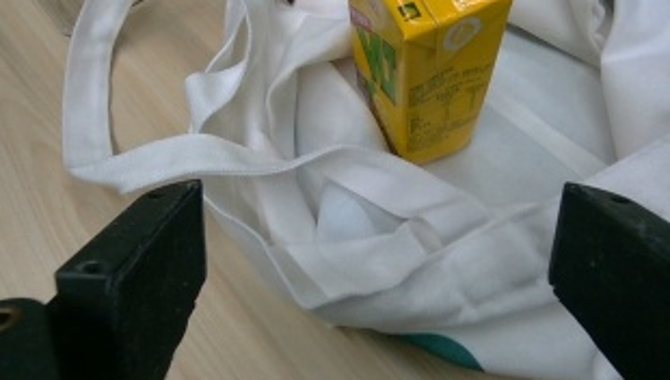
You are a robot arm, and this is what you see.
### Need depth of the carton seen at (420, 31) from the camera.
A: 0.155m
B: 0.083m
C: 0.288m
A

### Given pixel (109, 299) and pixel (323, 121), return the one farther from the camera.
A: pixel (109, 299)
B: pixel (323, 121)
B

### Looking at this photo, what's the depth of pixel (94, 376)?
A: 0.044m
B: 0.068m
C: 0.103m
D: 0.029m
B

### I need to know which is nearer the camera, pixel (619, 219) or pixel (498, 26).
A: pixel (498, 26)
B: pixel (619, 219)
B

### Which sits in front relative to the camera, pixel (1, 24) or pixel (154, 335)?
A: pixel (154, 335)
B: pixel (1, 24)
A

